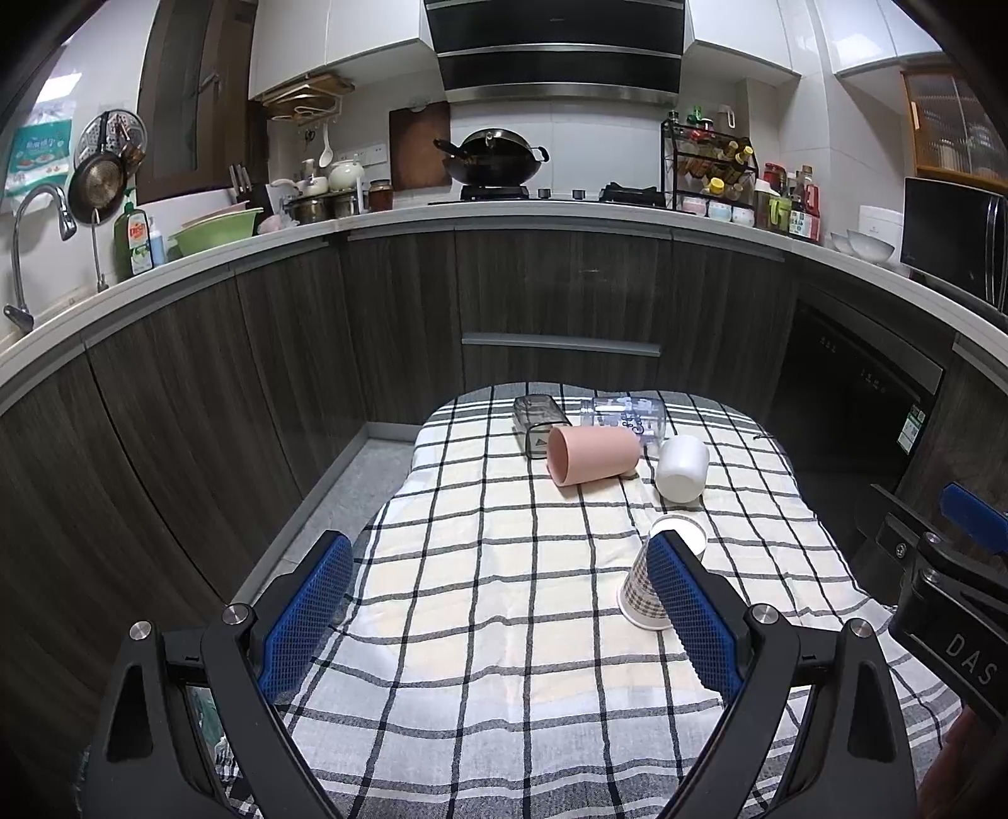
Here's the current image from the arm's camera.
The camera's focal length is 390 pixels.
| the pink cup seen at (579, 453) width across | 6.5 centimeters. |
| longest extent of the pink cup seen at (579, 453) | 11.9 centimeters. |
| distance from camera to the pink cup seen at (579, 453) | 44.1 centimeters. |
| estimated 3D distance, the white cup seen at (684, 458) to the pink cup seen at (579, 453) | 12.8 centimeters. |
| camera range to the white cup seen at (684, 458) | 42.0 centimeters. |
